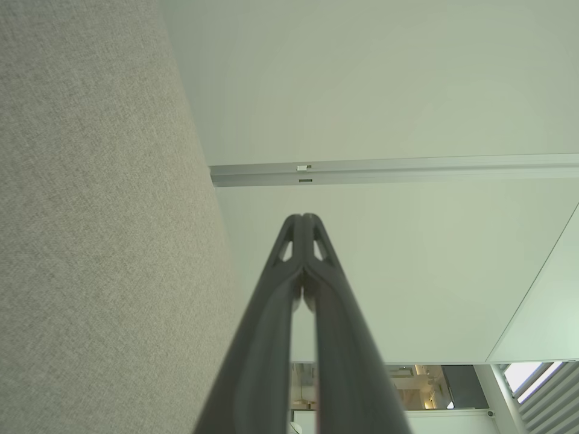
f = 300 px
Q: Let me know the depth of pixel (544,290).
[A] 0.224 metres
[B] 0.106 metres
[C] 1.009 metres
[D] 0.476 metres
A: C
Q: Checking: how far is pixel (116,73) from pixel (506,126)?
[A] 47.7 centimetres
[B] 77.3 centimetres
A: B
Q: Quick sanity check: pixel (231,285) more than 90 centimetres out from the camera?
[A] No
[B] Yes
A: A
